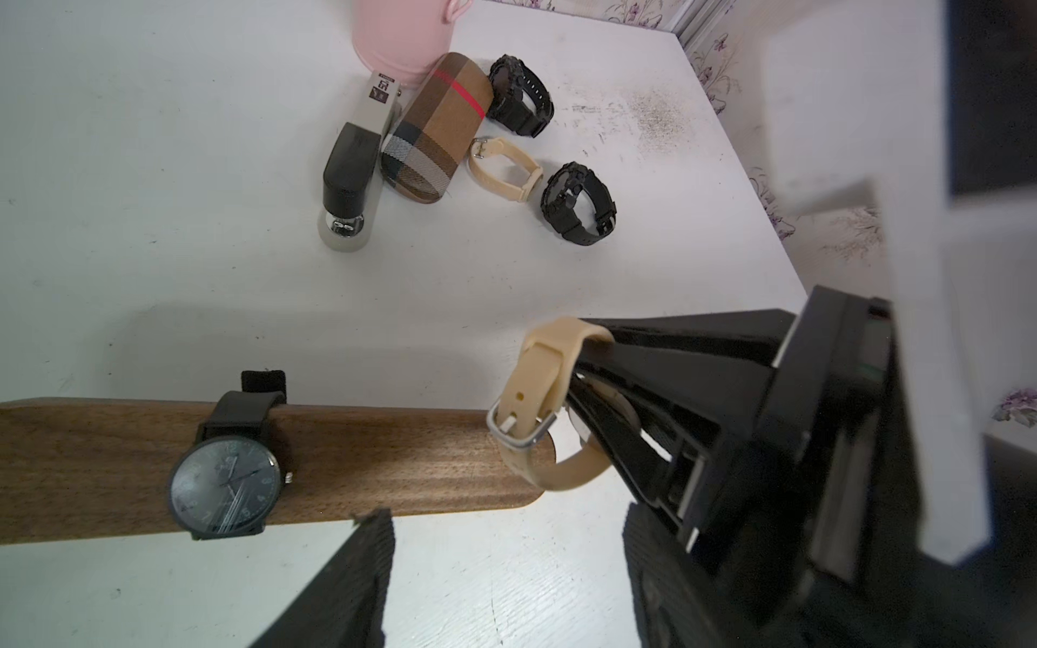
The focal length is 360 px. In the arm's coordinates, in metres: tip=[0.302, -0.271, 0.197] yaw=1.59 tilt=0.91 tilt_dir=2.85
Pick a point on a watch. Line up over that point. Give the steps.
Watch: at (513, 79)
Spot straight below the gripper: (437, 501)
Offset right in the picture ≈ 0.053 m
Offset up in the picture ≈ 0.343 m
Picture right, in the arm's axes = (cos(yaw), sin(yaw)) = (cos(1.59), sin(1.59)) = (-0.019, 1.000)
Picture up, in the arm's axes = (-sin(yaw), cos(yaw)) = (-1.000, -0.019)
Move = offset right × picture right + offset up × picture up = 0.053 × (-0.019, 1.000) + 0.343 × (-1.000, -0.019) = (-0.344, 0.046) m
Target = tip + move = (0.302, -0.271) + (-0.344, 0.046) = (-0.042, -0.225) m
Distance to move = √((-0.344)² + 0.046²) = 0.347 m
Lined up to begin with (within 0.02 m)? 0.347 ≥ 0.02, so no
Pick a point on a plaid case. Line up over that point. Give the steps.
Plaid case: at (430, 138)
Spot straight below the gripper: (437, 501)
Offset right in the picture ≈ -0.018 m
Offset up in the picture ≈ 0.261 m
Picture right, in the arm's axes = (cos(yaw), sin(yaw)) = (cos(1.59), sin(1.59)) = (-0.019, 1.000)
Picture up, in the arm's axes = (-sin(yaw), cos(yaw)) = (-1.000, -0.019)
Move = offset right × picture right + offset up × picture up = -0.018 × (-0.019, 1.000) + 0.261 × (-1.000, -0.019) = (-0.261, -0.023) m
Target = tip + move = (0.302, -0.271) + (-0.261, -0.023) = (0.041, -0.294) m
Distance to move = √((-0.261)² + (-0.023)²) = 0.262 m
Lined up to begin with (within 0.02 m)? 0.262 ≥ 0.02, so no
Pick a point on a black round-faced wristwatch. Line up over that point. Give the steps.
Black round-faced wristwatch: at (228, 476)
Spot straight below the gripper: (437, 501)
Offset right in the picture ≈ -0.091 m
Offset up in the picture ≈ 0.013 m
Picture right, in the arm's axes = (cos(yaw), sin(yaw)) = (cos(1.59), sin(1.59)) = (-0.019, 1.000)
Picture up, in the arm's axes = (-sin(yaw), cos(yaw)) = (-1.000, -0.019)
Move = offset right × picture right + offset up × picture up = -0.091 × (-0.019, 1.000) + 0.013 × (-1.000, -0.019) = (-0.011, -0.091) m
Target = tip + move = (0.302, -0.271) + (-0.011, -0.091) = (0.291, -0.362) m
Distance to move = √((-0.011)² + (-0.091)²) = 0.092 m
Lined up to begin with (within 0.02 m)? 0.092 ≥ 0.02, so no
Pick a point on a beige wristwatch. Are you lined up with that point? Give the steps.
Beige wristwatch: at (484, 147)
Spot straight below the gripper: (437, 501)
Offset right in the picture ≈ 0.036 m
Offset up in the picture ≈ 0.294 m
Picture right, in the arm's axes = (cos(yaw), sin(yaw)) = (cos(1.59), sin(1.59)) = (-0.019, 1.000)
Picture up, in the arm's axes = (-sin(yaw), cos(yaw)) = (-1.000, -0.019)
Move = offset right × picture right + offset up × picture up = 0.036 × (-0.019, 1.000) + 0.294 × (-1.000, -0.019) = (-0.295, 0.030) m
Target = tip + move = (0.302, -0.271) + (-0.295, 0.030) = (0.007, -0.241) m
Distance to move = √((-0.295)² + 0.030²) = 0.297 m
Lined up (within 0.02 m)? 0.297 ≥ 0.02, so no
